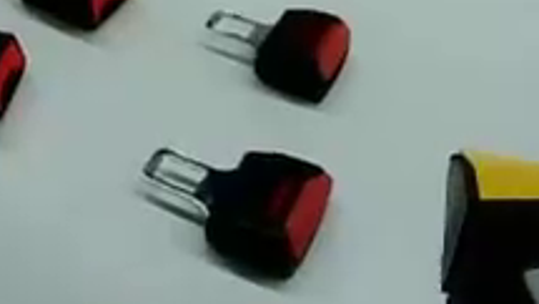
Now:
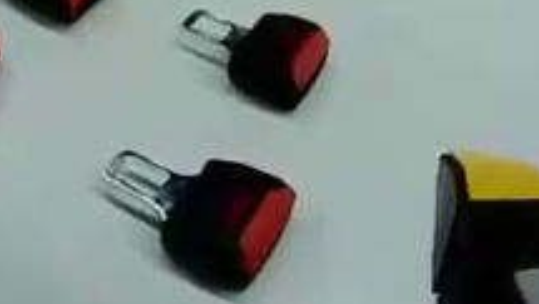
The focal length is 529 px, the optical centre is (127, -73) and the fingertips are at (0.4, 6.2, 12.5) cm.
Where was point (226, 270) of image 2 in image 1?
[271, 258]
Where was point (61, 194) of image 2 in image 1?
[98, 196]
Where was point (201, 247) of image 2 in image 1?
[245, 238]
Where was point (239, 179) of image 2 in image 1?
[279, 169]
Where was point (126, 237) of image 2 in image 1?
[168, 234]
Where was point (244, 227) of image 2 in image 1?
[287, 215]
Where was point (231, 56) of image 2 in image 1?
[257, 53]
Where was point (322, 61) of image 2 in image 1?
[345, 53]
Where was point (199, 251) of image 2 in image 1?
[243, 242]
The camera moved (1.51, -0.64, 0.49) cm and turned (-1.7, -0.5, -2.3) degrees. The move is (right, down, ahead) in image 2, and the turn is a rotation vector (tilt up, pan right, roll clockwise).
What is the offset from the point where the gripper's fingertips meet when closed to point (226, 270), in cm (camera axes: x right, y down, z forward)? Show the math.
Match in image 1: (271, 258)
Lens distortion: too large to triangulate
Depth ≈ 18.6 cm
Right of the camera ≈ 4.2 cm
Down from the camera ≈ 14.4 cm
Offset = (right, down, depth) - fingertips = (4.2, 14.4, 18.6) - (0.4, 6.2, 12.5) = (3.8, 8.2, 6.1) cm
Would closing now pinch that exact spot? no
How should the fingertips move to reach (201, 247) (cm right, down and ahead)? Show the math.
Match in image 1: (245, 238)
Lens distortion: too large to triangulate
Depth ≈ 18.8 cm
Right of the camera ≈ 3.1 cm
Down from the camera ≈ 13.2 cm
Offset = (right, down, depth) - fingertips = (3.1, 13.2, 18.8) - (0.4, 6.2, 12.5) = (2.7, 7.0, 6.3) cm
Would closing now pinch that exact spot? no
